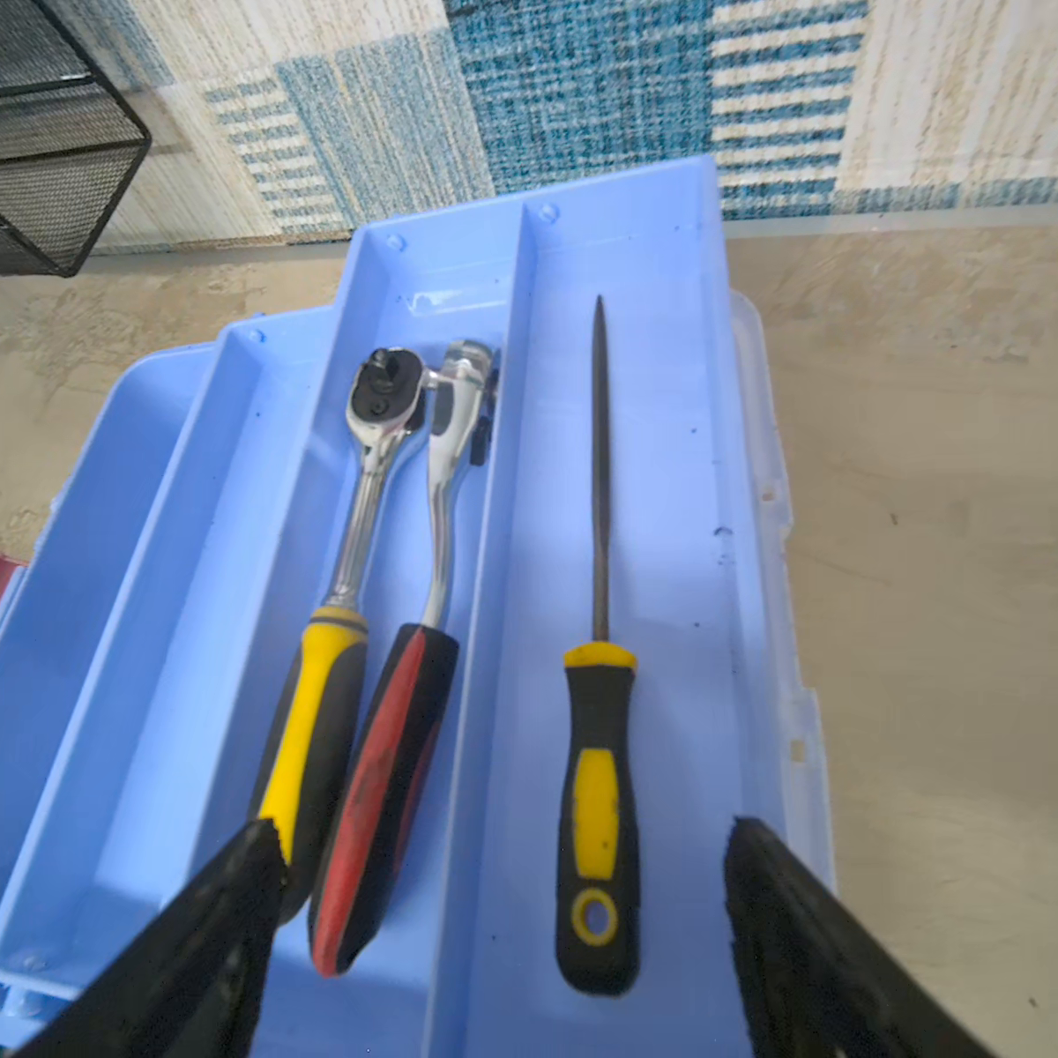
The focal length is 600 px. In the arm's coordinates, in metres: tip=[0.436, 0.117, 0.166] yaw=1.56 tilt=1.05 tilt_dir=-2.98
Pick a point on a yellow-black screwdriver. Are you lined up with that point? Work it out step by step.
Yellow-black screwdriver: at (597, 912)
Going straight down, the gripper lands at: (548, 876)
Gap right in the picture ≈ 0.011 m
Gap up in the picture ≈ -0.007 m
Picture right, in the arm's axes = (cos(yaw), sin(yaw)) = (cos(1.56), sin(1.56)) = (0.011, 1.000)
Picture up, in the arm's axes = (-sin(yaw), cos(yaw)) = (-1.000, 0.011)
Move = gap right · picture right + gap up · picture up = 0.011 · (0.011, 1.000) + (-0.007) · (-1.000, 0.011) = (0.007, 0.011) m
Target = tip + move = (0.436, 0.117) + (0.007, 0.011) = (0.443, 0.128) m
Length of the move = √(0.007² + 0.011²) = 0.013 m
Lined up (within 0.02 m)? 0.013 < 0.02, so yes
